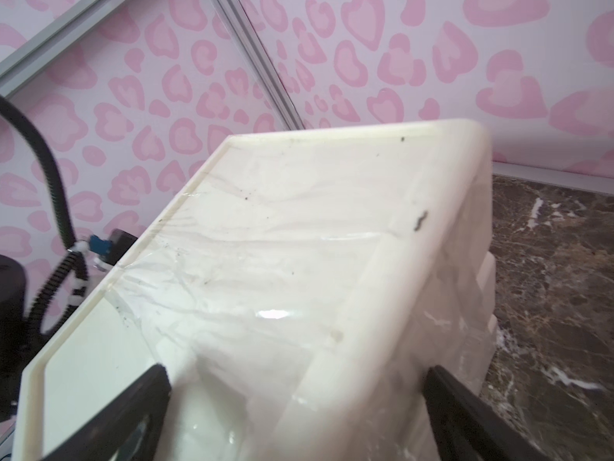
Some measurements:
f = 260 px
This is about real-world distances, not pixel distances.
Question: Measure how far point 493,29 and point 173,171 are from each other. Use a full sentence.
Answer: Going straight from point 493,29 to point 173,171 covers 57.4 cm.

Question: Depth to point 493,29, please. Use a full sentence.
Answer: Along the camera's viewing axis, point 493,29 is 27.3 cm out.

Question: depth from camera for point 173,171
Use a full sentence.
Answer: The range from the camera to point 173,171 is 56.9 cm.

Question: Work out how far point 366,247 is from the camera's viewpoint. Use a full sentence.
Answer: Measured from the camera, point 366,247 is 9.0 cm away.

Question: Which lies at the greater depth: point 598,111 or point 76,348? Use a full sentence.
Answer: Comparing point 76,348 and point 598,111, the more distant object is point 598,111.

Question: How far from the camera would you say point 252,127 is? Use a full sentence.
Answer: Along the camera's viewing axis, point 252,127 is 63.3 cm out.

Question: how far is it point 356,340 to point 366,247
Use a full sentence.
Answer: The vector from point 356,340 to point 366,247 has a length of 3.1 cm.

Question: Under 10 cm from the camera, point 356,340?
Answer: yes

